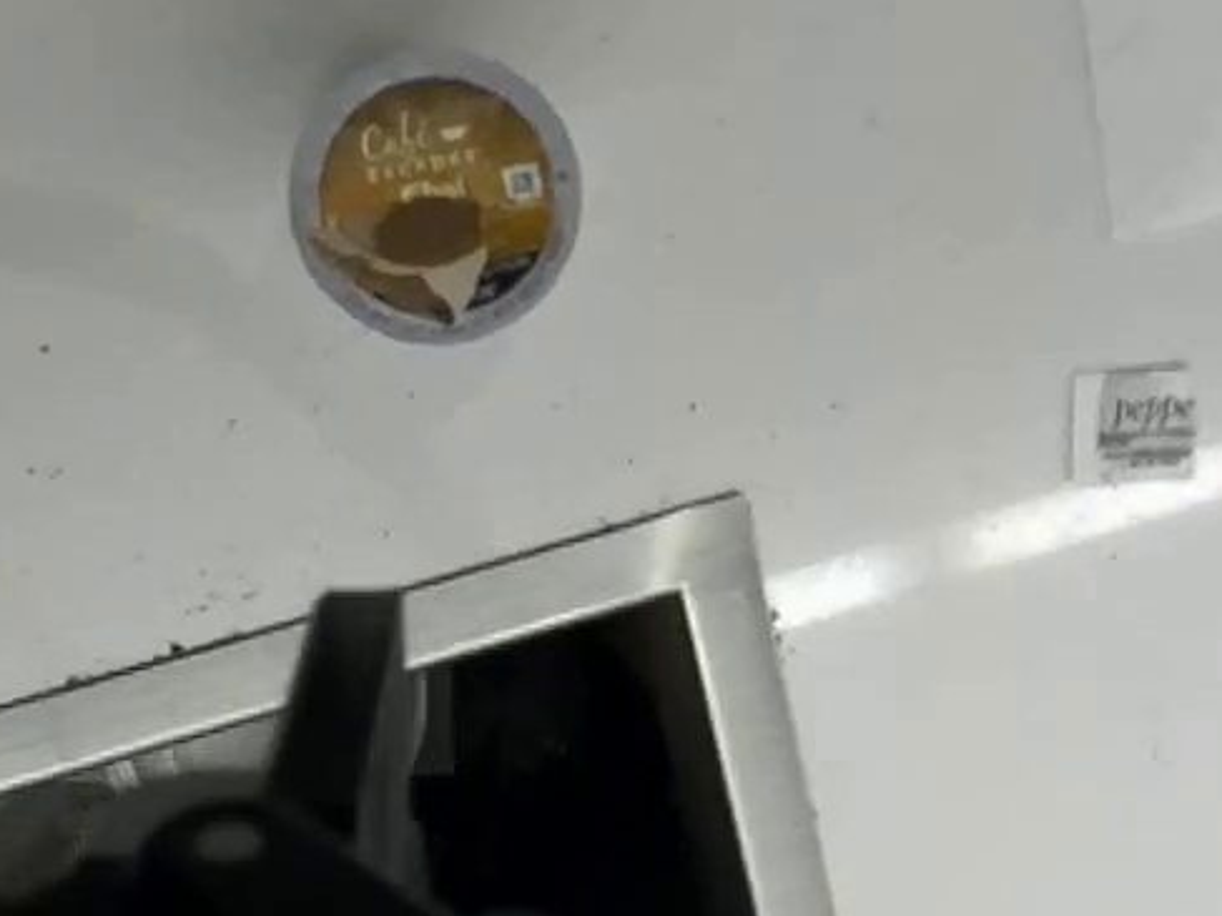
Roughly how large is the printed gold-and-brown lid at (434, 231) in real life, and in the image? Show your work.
True span ≈ 4.9 cm
Endpoints: (434, 53), (434, 340)
Apparent span = 340 - 53 = 287 px
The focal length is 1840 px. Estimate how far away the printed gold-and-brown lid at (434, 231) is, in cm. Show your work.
Depth = focal length · true span / apparent span = 1840 · 4.9 / 287 = 31.4 cm
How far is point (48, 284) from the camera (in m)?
0.351
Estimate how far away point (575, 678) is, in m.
0.411
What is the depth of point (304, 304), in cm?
36.1
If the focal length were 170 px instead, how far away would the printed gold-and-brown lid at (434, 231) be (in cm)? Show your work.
Depth = focal length · true span / apparent span = 170 · 4.9 / 287 = 2.9 cm
